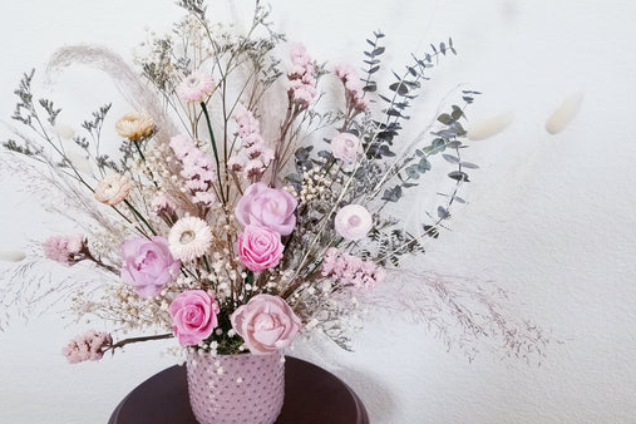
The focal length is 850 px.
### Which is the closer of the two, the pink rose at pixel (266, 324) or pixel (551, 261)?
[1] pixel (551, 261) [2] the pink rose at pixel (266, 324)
2

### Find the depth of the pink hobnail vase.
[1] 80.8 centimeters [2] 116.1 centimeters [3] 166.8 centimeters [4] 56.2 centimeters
1

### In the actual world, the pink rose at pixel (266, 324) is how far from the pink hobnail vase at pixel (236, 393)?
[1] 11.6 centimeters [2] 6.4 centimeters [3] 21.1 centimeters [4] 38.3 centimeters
1

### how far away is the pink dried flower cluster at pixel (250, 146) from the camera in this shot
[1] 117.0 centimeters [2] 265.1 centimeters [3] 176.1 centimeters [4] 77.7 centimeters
4

